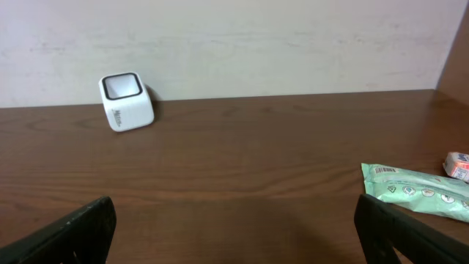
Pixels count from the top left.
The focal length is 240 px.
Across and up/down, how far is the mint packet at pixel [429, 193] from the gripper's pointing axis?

The gripper should go 23.8 cm right and 11.7 cm down.

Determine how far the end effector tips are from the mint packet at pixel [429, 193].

About 30.9 cm straight-line.

